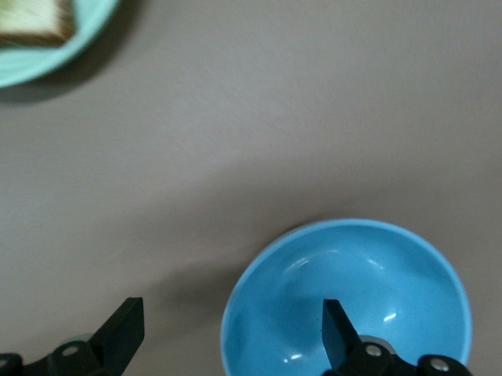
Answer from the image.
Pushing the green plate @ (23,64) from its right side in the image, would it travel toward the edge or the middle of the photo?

the edge

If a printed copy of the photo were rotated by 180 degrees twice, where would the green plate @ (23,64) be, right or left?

left

